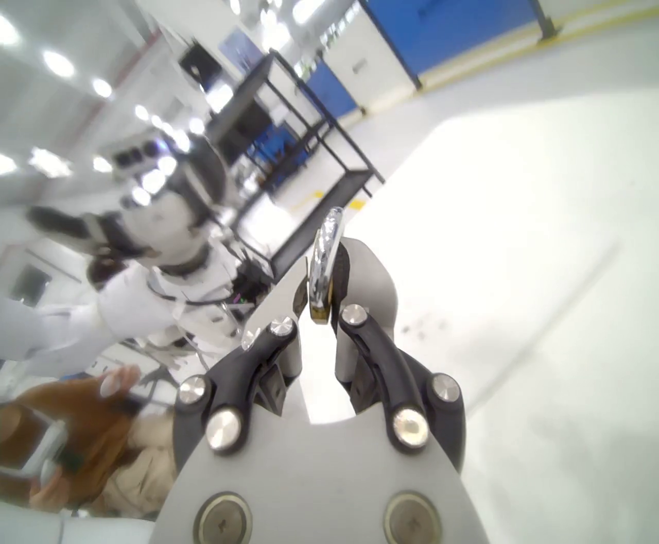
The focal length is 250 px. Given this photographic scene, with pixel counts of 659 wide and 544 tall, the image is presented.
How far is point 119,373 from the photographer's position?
0.887m

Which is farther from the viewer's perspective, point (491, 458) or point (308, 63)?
point (308, 63)

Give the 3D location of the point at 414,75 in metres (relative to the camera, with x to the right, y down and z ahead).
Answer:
(1.068, -2.191, 2.788)

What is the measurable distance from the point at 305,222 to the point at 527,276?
1341 millimetres

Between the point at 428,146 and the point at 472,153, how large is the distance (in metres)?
0.147

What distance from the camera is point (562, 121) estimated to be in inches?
11.81

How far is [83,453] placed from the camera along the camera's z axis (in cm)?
76.4

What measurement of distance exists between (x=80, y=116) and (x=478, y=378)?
17.566 feet

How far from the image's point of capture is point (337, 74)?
3.612 metres

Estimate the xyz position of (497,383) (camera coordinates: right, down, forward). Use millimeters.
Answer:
(145, 100, 198)

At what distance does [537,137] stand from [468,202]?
126 mm

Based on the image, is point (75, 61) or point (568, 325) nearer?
point (568, 325)

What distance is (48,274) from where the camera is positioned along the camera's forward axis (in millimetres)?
3023

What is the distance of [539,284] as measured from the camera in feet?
0.713

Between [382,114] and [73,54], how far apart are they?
399.0cm

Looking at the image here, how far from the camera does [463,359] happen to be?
0.229 metres

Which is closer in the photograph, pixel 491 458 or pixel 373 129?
pixel 491 458

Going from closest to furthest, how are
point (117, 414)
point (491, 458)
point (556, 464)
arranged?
1. point (556, 464)
2. point (491, 458)
3. point (117, 414)

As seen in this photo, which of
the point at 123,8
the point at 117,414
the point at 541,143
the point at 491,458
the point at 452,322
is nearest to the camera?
the point at 491,458

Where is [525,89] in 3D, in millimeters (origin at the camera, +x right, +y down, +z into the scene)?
(1266, -1080, 1425)

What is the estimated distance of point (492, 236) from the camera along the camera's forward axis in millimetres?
284

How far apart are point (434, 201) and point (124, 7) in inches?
179.74

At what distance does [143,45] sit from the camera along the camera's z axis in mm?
3259
